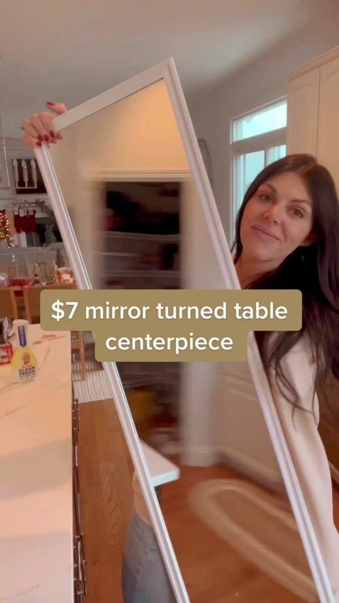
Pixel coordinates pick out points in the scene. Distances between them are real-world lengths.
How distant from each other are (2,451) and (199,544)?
1.58 feet

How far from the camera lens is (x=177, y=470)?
0.55 m

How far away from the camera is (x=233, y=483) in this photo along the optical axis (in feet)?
1.74

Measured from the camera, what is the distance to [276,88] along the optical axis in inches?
57.9

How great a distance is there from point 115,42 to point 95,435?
6.66 feet

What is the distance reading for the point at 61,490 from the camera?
715 millimetres

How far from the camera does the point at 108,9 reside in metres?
1.80

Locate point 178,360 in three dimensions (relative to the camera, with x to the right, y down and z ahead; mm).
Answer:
(10, 64, 442)

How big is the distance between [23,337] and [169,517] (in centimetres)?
75

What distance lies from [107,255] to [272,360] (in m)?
0.23

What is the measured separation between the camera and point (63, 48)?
226 centimetres

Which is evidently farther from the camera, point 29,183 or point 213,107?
point 29,183

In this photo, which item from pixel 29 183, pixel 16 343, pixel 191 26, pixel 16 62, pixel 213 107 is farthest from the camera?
pixel 29 183

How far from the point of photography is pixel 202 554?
560 millimetres

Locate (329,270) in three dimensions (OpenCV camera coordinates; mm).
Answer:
(184, -36, 468)

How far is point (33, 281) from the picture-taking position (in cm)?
304

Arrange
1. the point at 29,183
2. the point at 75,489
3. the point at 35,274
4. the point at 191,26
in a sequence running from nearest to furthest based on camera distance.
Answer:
the point at 75,489 < the point at 191,26 < the point at 35,274 < the point at 29,183

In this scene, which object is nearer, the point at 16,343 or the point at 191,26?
the point at 16,343

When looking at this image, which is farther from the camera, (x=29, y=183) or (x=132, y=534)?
(x=29, y=183)

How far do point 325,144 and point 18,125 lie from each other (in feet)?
13.5

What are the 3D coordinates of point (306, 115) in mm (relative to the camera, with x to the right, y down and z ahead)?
(470, -638, 1402)

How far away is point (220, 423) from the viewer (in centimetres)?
52

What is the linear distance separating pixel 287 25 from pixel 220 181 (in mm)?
1843
